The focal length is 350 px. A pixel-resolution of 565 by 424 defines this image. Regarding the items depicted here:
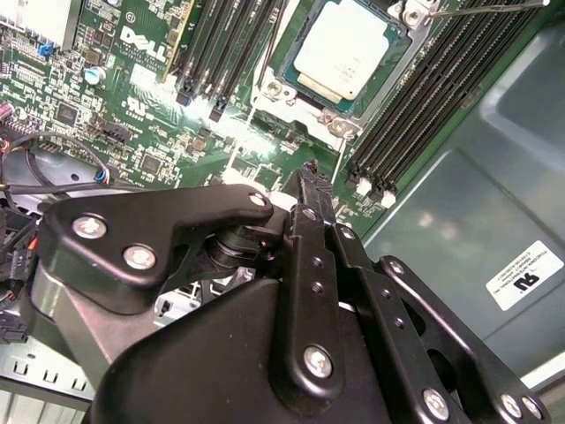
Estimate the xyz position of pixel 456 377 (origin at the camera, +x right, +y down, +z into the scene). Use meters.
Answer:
(0.048, 0.045, 0.094)

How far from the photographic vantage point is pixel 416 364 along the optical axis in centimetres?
7.3

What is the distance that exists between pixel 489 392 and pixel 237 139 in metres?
0.189

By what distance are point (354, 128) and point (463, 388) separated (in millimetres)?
165

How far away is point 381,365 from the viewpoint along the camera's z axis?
0.075 m

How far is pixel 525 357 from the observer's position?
0.130 meters

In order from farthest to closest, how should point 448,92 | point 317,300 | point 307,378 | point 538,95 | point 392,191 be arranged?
1. point 392,191
2. point 448,92
3. point 538,95
4. point 317,300
5. point 307,378

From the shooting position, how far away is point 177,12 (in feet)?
0.621

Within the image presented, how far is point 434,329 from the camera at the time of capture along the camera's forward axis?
0.103m

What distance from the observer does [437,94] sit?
21.0cm

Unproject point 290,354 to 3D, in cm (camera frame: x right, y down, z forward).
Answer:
(0.2, 2.6, 6.2)

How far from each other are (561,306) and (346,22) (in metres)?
0.162

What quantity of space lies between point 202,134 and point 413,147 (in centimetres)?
13.8

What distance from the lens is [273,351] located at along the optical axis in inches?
2.66

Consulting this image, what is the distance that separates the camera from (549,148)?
6.33 inches

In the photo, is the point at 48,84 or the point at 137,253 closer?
the point at 137,253

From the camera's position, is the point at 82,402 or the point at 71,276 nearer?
the point at 71,276

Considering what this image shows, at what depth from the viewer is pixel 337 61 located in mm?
195

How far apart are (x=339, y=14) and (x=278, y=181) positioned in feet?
0.357

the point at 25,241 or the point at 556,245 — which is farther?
the point at 25,241

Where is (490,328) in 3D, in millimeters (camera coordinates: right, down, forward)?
(89, 50, 147)

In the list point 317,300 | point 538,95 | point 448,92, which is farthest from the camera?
point 448,92

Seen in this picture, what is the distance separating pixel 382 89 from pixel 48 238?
0.194 metres
